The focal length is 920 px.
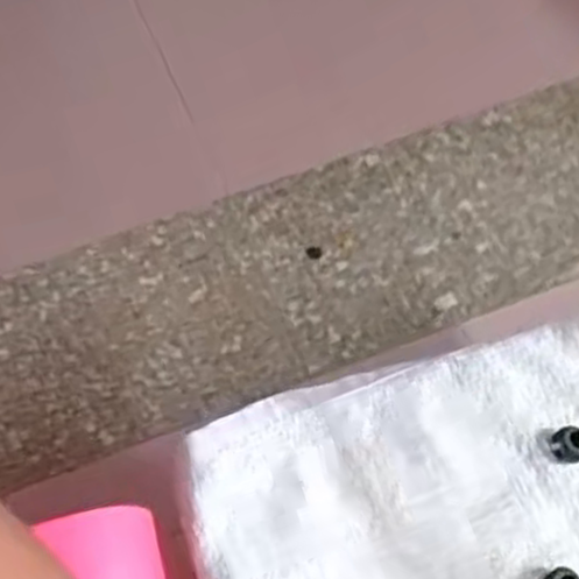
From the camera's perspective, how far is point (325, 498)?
0.39 m

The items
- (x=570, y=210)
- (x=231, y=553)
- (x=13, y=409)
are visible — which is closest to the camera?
(x=231, y=553)

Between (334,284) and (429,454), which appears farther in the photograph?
(334,284)

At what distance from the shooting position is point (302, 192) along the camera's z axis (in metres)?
1.06

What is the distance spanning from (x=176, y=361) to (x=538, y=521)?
641 millimetres

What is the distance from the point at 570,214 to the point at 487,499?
2.415ft

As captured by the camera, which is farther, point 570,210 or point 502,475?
point 570,210

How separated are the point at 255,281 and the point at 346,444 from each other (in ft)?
2.01

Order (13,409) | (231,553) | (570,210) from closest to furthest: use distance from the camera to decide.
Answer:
(231,553) < (13,409) < (570,210)

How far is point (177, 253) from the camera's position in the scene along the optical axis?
1019mm

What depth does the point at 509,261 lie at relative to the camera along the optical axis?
3.485ft

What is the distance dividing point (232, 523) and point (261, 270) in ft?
2.08

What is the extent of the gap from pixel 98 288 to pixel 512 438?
0.68 m

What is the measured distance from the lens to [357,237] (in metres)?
1.04

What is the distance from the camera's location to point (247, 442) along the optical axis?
1.336ft

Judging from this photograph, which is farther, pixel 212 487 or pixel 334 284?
pixel 334 284

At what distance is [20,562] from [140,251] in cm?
71.9

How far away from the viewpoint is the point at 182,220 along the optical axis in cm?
103.8

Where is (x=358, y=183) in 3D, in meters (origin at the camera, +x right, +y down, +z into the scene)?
(0.079, -0.122, 1.069)

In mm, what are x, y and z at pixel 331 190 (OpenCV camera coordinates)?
(48, -114, 1064)

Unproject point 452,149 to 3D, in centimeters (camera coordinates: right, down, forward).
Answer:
(19.0, -16.3, 108.7)

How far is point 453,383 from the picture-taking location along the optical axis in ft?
1.39

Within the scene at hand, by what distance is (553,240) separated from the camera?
3.513 feet
